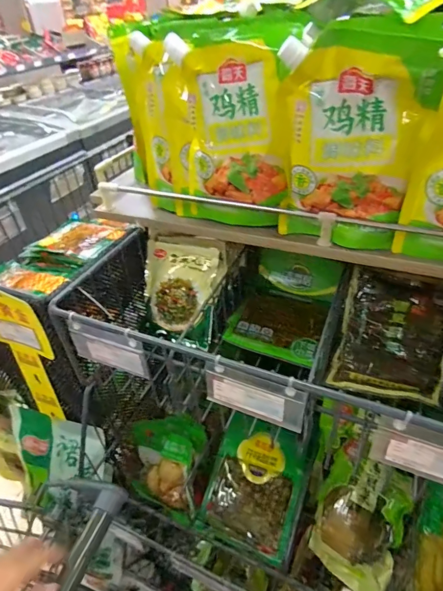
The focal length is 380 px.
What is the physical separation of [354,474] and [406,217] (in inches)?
17.62

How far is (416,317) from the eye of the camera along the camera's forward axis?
481 millimetres

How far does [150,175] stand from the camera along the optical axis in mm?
554

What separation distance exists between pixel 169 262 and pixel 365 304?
11.44 inches

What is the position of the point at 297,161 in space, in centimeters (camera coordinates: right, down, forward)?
(8.2, -14.5, 41.0)

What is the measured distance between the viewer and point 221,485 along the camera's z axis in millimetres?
646

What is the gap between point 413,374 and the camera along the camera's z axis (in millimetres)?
458

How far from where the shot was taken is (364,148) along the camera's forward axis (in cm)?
37.0

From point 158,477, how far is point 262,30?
0.65 meters

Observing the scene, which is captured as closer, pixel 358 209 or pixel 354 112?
pixel 354 112

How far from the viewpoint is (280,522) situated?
0.61m

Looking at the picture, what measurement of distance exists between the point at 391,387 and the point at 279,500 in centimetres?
29.1

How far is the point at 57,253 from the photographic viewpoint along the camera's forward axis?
0.71m

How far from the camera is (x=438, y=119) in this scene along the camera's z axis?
1.097 ft

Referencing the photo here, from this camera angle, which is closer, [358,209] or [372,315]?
[358,209]

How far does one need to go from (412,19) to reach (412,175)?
0.13m

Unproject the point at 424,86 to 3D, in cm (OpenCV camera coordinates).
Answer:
(17.0, -17.5, 31.6)

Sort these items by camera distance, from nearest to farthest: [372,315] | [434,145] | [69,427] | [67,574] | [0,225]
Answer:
[434,145], [67,574], [372,315], [69,427], [0,225]

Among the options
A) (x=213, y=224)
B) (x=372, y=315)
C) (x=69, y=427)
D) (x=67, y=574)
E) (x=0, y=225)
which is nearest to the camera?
(x=67, y=574)

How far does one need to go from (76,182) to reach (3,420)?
0.52 metres

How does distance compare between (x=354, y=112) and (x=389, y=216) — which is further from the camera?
(x=389, y=216)

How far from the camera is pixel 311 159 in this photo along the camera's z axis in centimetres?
39.4

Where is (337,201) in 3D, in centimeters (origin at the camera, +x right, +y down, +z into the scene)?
(12.9, -10.4, 41.7)
